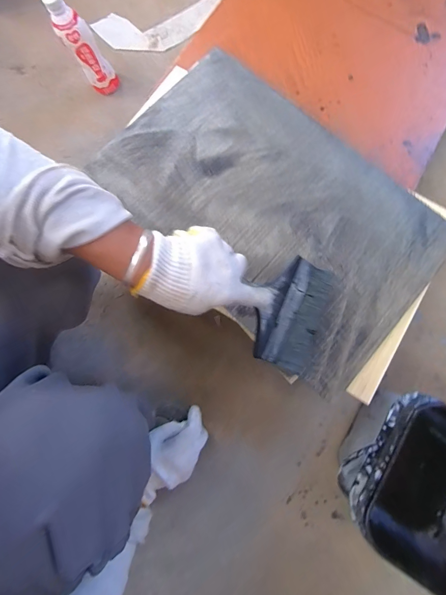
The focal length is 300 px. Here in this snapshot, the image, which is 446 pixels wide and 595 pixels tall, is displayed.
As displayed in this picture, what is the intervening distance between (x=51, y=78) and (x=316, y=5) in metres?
0.654

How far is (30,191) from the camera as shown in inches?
10.56

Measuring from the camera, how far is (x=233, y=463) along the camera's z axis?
60.1cm

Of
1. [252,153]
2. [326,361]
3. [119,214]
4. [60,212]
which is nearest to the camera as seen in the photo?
[60,212]

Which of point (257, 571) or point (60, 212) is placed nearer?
point (60, 212)

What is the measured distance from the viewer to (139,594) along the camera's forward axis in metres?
0.600

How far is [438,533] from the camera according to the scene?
0.480 metres

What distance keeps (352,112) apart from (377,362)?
1.571 feet

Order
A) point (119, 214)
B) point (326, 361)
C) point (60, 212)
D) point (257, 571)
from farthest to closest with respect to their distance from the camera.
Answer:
point (257, 571), point (326, 361), point (119, 214), point (60, 212)

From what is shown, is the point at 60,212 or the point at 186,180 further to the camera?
the point at 186,180

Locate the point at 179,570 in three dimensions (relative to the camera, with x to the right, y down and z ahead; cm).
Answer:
(-6.8, 47.5, 59.8)

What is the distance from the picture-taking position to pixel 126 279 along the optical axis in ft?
1.058

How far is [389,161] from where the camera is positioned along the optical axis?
20.32 inches

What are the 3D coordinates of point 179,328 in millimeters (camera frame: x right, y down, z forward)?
(-83, 55, 645)

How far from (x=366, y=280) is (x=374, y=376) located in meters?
0.148

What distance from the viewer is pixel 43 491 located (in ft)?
0.749

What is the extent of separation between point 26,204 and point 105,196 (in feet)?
0.220

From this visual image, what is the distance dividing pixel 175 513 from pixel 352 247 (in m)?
0.576

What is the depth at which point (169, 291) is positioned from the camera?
1.094 ft

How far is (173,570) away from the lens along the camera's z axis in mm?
598

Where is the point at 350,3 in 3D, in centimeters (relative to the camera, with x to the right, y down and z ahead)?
(27.2, -63.1, 54.6)

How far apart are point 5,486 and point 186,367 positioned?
0.400 m

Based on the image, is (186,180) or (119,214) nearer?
(119,214)
